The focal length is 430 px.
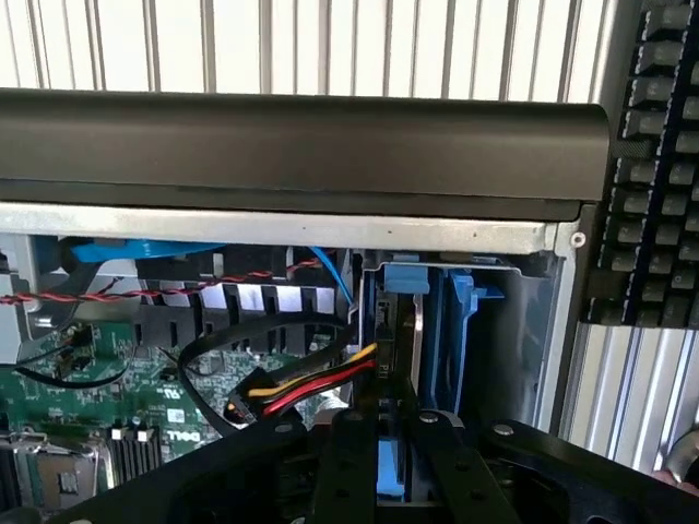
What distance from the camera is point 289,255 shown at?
0.214 metres

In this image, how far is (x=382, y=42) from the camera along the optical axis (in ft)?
0.959

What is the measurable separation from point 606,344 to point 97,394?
402 millimetres

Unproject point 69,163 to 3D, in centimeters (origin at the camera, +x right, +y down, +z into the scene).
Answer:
(-9.3, -3.5, 14.2)

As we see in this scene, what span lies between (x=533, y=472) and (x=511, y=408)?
0.355ft

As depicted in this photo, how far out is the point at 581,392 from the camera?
34.2 centimetres

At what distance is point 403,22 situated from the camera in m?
0.289

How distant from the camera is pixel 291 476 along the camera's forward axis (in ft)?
0.318

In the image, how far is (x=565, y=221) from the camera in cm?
14.0

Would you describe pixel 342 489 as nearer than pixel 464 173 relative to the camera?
Yes

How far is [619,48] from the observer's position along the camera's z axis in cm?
27.8

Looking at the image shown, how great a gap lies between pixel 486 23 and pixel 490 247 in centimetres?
21.9

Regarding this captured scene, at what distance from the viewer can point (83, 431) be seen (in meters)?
0.348

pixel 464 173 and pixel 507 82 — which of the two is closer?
pixel 464 173

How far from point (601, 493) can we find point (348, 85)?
11.10 inches

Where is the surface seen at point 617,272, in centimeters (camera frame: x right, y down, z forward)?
(18.2, 0.4, 28.8)

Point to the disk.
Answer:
[395,415]

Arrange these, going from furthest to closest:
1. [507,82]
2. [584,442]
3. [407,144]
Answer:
[584,442] → [507,82] → [407,144]
